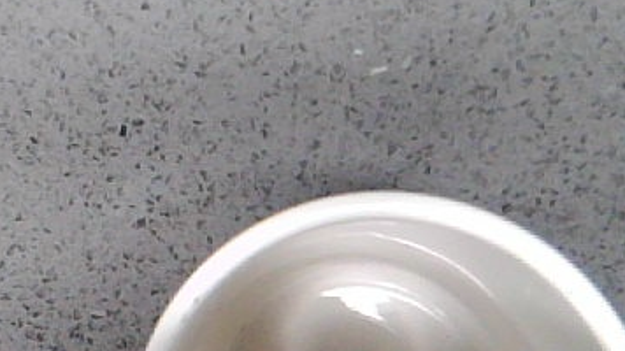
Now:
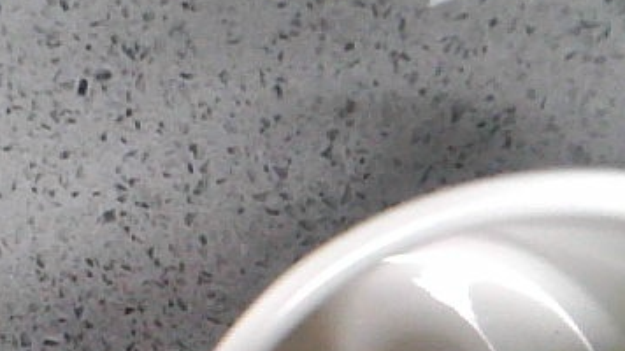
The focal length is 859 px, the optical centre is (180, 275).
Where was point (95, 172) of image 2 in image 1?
[131, 191]
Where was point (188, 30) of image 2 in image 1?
[199, 91]
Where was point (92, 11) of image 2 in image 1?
[130, 78]
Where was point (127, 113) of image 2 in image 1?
[155, 148]
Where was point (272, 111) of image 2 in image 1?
[260, 147]
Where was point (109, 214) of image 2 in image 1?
[141, 221]
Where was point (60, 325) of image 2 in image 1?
[103, 303]
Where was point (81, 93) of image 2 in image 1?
[122, 135]
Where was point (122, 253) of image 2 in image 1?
[150, 250]
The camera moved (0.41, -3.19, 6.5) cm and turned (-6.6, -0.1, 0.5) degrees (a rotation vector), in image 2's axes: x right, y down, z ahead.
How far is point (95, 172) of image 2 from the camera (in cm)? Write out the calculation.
Same point in image 1: (131, 191)
Lens distortion: small
Without the rotation = (131, 191) rotated by (6.6, 0.1, -0.5) degrees = (130, 90)
Disparity in y = 90 - 172 = -82 px
Pixels from centre = 90 - 275 = -185 px
Depth = (focal length * move down - pixels from centre * move ahead) / disparity = (859 * (-3.19) - (-185) * 6.5) / (-82) = (-2740.21 - (-1202.5)) / (-82) = -1537.71 / (-82) = 18.8 cm
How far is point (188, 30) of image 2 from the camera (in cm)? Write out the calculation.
Same point in image 1: (199, 91)
Lens distortion: small
Without the rotation = (199, 91) rotated by (6.6, 0.1, -0.5) degrees = (199, -16)
Disparity in y = -16 - 30 = -46 px
Pixels from centre = -16 - 275 = -291 px
Depth = (focal length * move down - pixels from centre * move ahead) / disparity = (859 * (-3.19) - (-291) * 6.5) / (-46) = (-2740.21 - (-1891.5)) / (-46) = -848.71 / (-46) = 18.5 cm
